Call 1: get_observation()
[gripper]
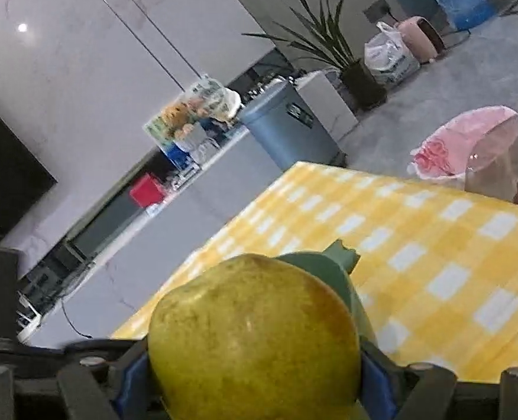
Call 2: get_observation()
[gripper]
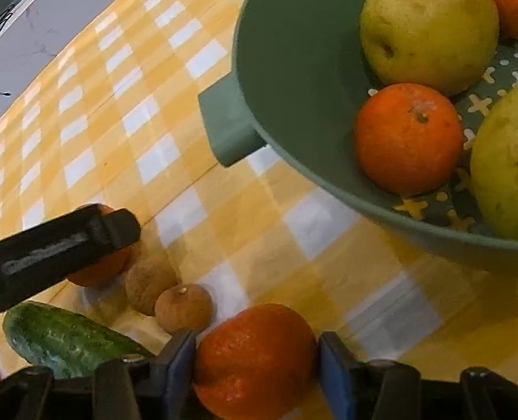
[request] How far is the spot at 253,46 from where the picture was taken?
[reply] 0.15 metres
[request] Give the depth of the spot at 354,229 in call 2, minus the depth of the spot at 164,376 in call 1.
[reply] 0.07 metres
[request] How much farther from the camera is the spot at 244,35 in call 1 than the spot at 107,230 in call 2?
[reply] 1.84 metres
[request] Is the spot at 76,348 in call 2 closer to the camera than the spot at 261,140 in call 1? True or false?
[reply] true
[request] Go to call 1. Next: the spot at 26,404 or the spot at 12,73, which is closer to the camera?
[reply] the spot at 26,404
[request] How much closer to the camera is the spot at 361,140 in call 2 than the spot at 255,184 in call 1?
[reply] 1.67 metres
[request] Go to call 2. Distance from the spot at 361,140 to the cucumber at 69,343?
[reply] 0.15 metres
